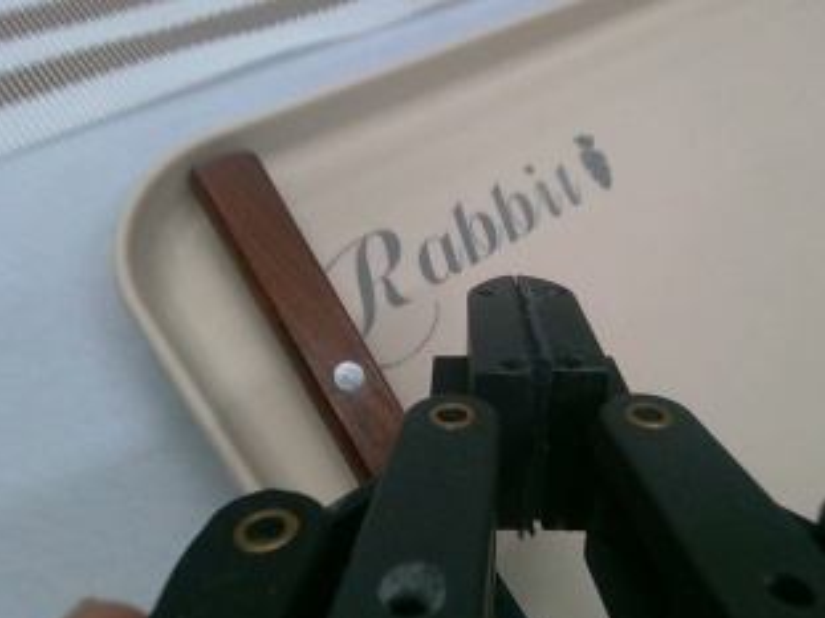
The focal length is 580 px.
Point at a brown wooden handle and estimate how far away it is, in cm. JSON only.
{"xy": [248, 210], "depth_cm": 12.4}
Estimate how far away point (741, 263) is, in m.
0.162
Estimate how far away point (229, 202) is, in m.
0.124
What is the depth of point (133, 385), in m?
0.117
